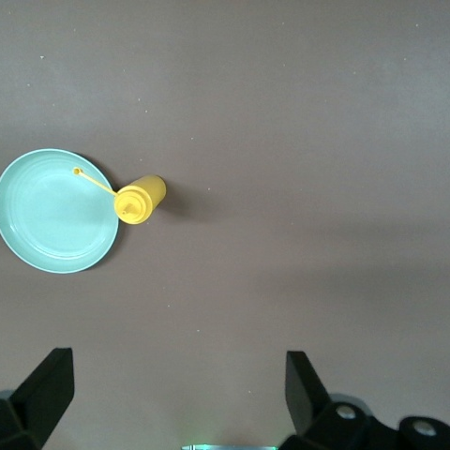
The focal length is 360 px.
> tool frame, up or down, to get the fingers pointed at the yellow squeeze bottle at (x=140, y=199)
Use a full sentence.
In the gripper frame, pointing straight at the yellow squeeze bottle at (x=140, y=199) requires the gripper to move up.
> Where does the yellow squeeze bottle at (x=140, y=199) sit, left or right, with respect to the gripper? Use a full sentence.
To line up with the yellow squeeze bottle at (x=140, y=199), the gripper must shift left.
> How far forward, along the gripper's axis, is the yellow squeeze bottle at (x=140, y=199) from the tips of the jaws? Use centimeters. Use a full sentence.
The yellow squeeze bottle at (x=140, y=199) lies ahead of the gripper tips, along the gripper axis, by 27.3 cm.
